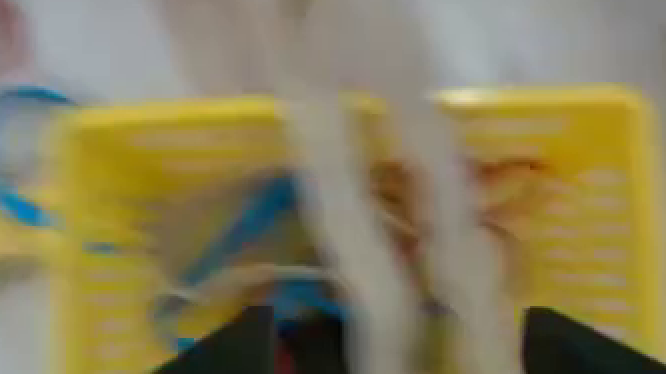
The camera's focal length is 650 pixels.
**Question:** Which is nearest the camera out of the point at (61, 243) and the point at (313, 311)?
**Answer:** point at (61, 243)

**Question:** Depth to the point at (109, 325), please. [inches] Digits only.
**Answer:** 6.9

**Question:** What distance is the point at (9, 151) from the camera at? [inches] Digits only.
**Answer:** 8.8

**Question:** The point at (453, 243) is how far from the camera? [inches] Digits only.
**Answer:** 6.7

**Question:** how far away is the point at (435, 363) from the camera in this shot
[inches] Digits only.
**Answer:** 7.9

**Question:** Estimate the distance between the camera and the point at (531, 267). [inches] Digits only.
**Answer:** 8.3

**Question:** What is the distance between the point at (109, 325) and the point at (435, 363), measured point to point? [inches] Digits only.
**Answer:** 3.9

